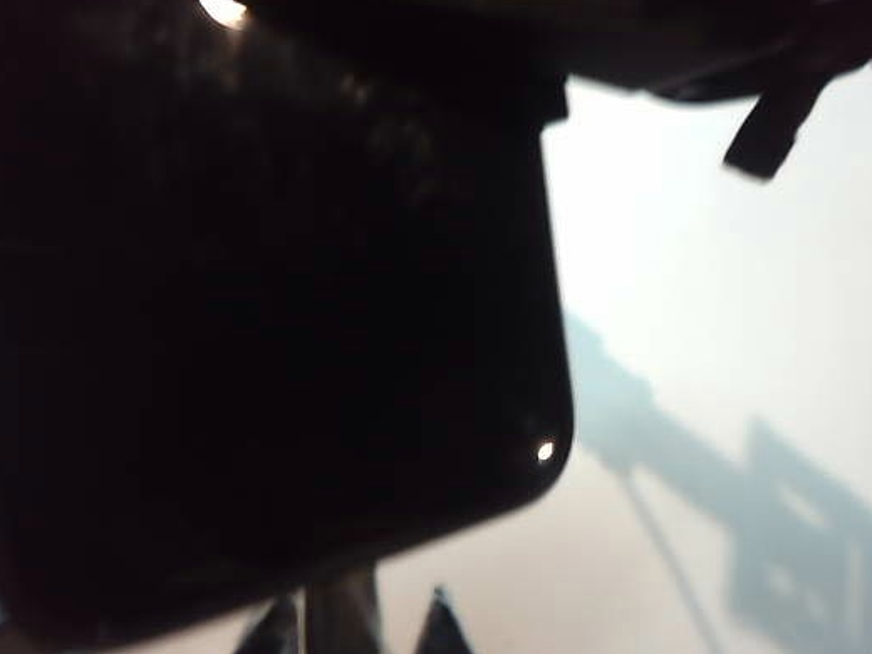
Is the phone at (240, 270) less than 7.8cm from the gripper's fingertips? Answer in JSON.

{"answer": true}

